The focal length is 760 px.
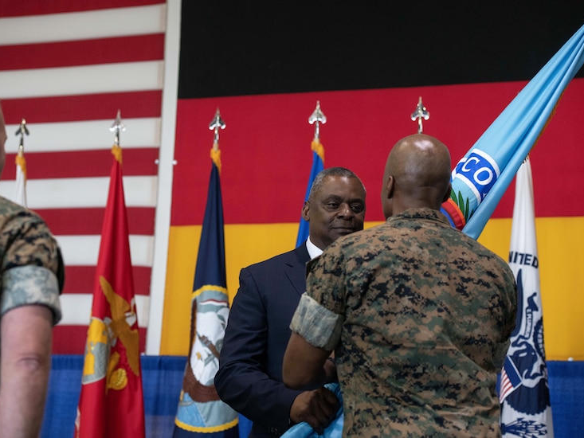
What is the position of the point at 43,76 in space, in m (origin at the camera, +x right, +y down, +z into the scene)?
(-1.44, -0.82, 4.39)

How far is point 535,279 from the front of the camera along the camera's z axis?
10.2ft

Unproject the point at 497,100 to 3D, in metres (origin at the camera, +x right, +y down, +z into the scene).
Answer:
(1.02, -0.59, 3.78)

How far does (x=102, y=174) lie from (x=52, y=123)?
45 centimetres

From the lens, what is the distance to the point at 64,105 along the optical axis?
4328 mm

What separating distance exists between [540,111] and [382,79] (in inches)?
60.8

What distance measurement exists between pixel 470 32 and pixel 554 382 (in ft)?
5.81

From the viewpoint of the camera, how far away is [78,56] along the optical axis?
14.4ft

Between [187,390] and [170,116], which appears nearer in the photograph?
[187,390]

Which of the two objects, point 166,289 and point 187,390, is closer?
point 187,390

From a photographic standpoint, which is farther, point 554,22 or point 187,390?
point 554,22

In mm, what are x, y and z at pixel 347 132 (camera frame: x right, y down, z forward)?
(288, -446, 3928)

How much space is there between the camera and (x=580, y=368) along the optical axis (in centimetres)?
319

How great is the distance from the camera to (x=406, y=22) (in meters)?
3.95

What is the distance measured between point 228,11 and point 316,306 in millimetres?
3106

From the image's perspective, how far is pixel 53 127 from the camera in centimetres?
430

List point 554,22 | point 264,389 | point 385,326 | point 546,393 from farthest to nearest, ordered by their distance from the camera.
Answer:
point 554,22, point 546,393, point 264,389, point 385,326

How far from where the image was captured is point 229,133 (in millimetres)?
4072

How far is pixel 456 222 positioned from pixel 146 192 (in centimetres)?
228

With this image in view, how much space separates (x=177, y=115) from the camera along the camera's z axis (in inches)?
163

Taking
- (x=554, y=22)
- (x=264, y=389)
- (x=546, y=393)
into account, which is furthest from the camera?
(x=554, y=22)

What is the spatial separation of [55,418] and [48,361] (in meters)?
2.62

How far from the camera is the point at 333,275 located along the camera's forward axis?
140 centimetres
